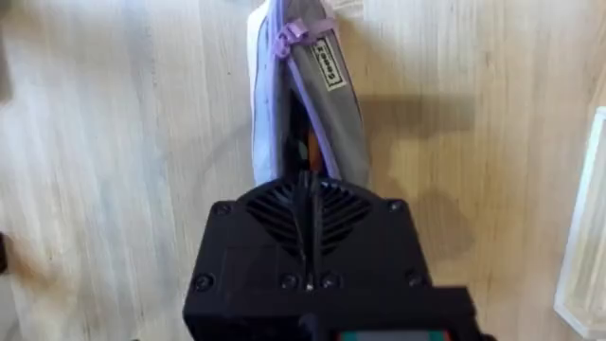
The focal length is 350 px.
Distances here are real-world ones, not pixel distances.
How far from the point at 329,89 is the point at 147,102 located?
18.2cm

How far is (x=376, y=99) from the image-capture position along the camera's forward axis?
0.30 meters

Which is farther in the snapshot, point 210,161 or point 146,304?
point 146,304

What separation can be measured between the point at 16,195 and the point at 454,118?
16.45 inches

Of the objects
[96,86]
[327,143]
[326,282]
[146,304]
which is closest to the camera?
[326,282]

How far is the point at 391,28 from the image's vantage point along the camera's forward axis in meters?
0.29

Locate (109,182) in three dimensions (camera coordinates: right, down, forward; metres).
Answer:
(-0.188, 0.016, 0.329)

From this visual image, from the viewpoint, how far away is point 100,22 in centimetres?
30.5

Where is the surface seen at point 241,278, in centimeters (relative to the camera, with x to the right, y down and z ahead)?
(-2.4, 4.2, 13.0)

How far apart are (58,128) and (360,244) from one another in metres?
0.32

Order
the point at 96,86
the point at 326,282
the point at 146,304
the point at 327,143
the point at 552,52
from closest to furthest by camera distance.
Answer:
the point at 326,282
the point at 327,143
the point at 552,52
the point at 96,86
the point at 146,304

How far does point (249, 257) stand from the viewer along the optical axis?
0.14 meters

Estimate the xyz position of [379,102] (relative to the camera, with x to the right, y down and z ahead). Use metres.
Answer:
(0.062, -0.054, 0.299)

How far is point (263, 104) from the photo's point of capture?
211mm

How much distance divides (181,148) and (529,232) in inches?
12.69

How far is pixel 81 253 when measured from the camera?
344mm

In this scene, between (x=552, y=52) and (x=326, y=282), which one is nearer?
(x=326, y=282)

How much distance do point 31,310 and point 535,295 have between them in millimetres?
497

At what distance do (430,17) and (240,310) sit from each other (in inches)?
10.64

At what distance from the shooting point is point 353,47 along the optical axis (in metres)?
0.29

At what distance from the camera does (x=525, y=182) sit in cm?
30.0

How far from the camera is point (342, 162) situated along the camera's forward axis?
220 mm

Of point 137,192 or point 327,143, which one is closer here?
point 327,143
